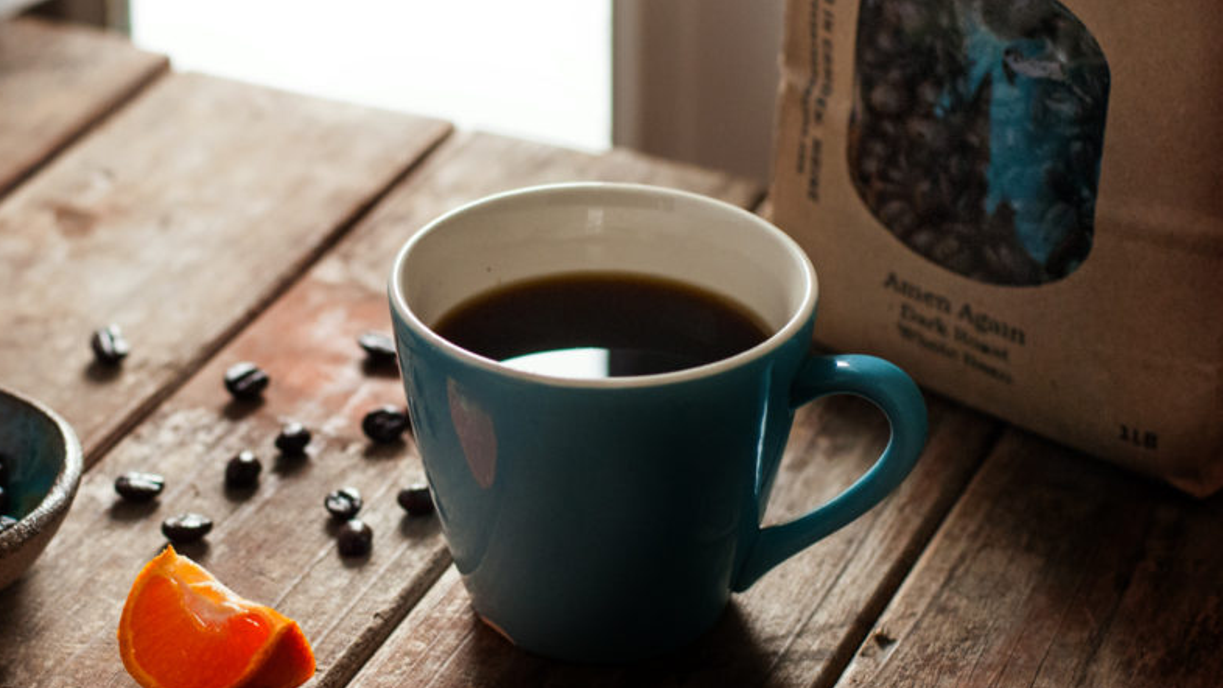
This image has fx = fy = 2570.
Width-wise, the teal ceramic mug comes in at 10cm.
